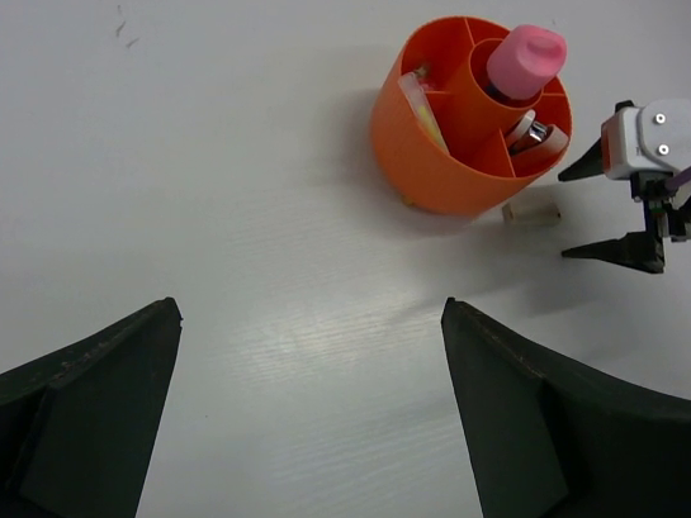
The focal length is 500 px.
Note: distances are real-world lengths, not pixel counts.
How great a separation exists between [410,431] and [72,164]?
321 millimetres

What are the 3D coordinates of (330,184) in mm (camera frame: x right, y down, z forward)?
(-13, -63, 417)

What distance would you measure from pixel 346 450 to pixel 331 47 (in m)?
0.352

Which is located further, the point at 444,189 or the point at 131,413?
the point at 444,189

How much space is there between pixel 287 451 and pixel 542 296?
25.5cm

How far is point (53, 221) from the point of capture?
1.135 ft

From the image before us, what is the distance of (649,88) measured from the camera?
1.871 feet

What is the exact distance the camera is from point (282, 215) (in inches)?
15.60

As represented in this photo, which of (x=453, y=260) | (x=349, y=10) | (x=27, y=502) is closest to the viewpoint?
(x=27, y=502)

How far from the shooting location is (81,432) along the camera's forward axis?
0.091 meters

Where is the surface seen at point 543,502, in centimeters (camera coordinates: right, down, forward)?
(3.3, 4.0, 8.3)

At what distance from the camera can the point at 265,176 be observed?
1.322 feet

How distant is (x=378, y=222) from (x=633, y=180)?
18.6 cm

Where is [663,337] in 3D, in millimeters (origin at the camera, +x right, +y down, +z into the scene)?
(295, 73, 466)

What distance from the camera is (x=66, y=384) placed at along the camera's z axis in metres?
0.086

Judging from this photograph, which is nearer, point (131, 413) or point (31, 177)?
point (131, 413)

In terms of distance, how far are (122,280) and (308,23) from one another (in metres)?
0.292

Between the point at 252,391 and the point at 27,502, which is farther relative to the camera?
the point at 252,391

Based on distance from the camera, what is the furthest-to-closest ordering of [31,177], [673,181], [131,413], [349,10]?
[349,10], [31,177], [673,181], [131,413]

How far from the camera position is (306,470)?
34.4cm

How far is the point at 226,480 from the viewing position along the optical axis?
1.075 feet

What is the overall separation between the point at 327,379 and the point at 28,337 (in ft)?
0.671

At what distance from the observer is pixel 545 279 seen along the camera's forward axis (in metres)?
0.449
